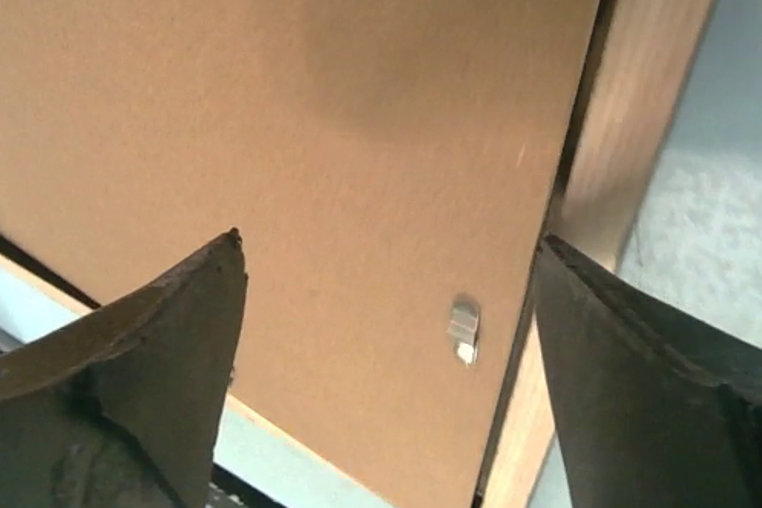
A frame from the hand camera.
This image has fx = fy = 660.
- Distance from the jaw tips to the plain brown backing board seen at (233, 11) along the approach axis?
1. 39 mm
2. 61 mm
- 2. 61 mm
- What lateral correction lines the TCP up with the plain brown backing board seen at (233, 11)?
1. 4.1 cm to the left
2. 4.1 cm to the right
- 1. 4.1 cm to the left
